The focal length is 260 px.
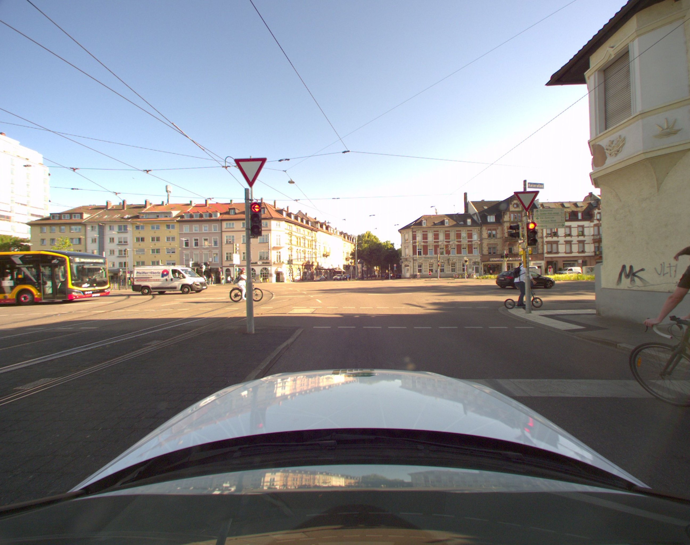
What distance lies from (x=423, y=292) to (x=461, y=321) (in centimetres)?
1001

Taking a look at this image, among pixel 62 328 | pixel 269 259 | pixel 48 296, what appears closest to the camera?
pixel 62 328

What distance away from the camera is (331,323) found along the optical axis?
7500 millimetres

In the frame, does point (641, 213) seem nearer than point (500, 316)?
Yes

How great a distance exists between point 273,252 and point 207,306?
156 feet

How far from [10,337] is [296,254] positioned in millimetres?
59205

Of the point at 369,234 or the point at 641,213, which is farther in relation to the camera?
the point at 369,234

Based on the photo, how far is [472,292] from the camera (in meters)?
17.0

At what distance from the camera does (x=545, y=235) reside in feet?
187

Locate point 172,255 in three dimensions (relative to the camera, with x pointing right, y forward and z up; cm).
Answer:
(-4003, 5845, 354)

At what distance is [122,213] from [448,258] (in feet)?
253

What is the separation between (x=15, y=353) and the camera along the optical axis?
191 inches

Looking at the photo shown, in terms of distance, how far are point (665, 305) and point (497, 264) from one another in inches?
2433

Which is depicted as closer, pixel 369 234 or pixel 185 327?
pixel 185 327

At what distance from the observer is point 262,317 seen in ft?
28.0

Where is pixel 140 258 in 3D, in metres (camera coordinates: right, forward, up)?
(-47.25, 58.42, 2.84)

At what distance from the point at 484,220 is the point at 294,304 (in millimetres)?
57297

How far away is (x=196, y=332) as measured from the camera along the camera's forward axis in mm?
6425

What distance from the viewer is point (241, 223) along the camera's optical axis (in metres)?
58.2

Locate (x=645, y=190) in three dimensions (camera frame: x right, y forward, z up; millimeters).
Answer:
(7290, 6366, 1970)

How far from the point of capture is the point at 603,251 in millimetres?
7491

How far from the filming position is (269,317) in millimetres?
8277

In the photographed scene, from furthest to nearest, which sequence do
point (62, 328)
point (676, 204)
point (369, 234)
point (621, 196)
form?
point (369, 234) → point (62, 328) → point (621, 196) → point (676, 204)
